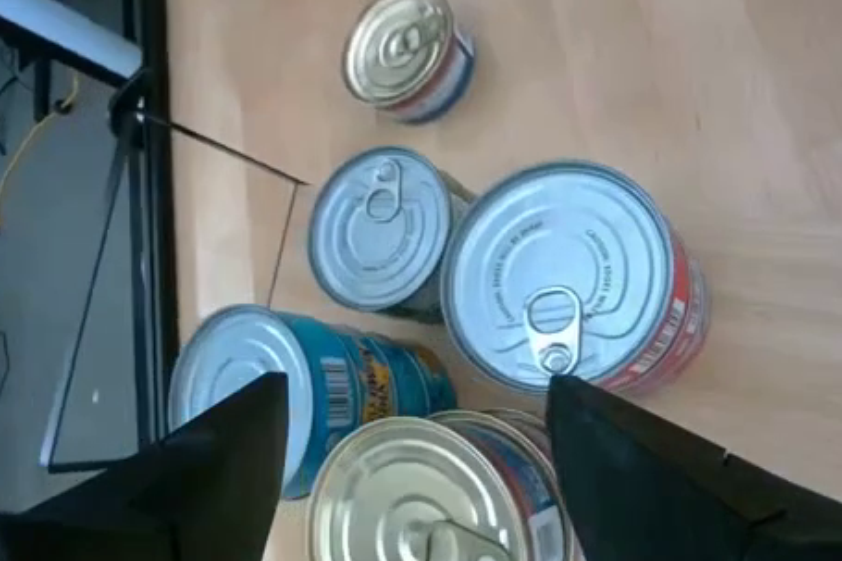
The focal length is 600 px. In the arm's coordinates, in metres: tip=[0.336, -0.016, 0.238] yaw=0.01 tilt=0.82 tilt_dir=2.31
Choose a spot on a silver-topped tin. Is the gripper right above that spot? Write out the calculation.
Silver-topped tin: at (437, 523)
Where the gripper would land: (670, 430)
Error right in the image ≈ -0.043 m
Error up in the image ≈ -0.031 m
Image right, in the arm's axes = (cos(yaw), sin(yaw)) = (cos(0.01), sin(0.01)) = (1.000, 0.010)
Image up, in the arm's axes = (-sin(yaw), cos(yaw)) = (-0.010, 1.000)
Move = error right × image right + error up × image up = -0.043 × (1.000, 0.010) + (-0.031) × (-0.010, 1.000) = (-0.043, -0.031) m
New position = tip + move = (0.336, -0.016) + (-0.043, -0.031) = (0.293, -0.047) m
Distance to move = √((-0.043)² + (-0.031)²) = 0.053 m
Lined up (within 0.02 m)? 0.053 ≥ 0.02, so no
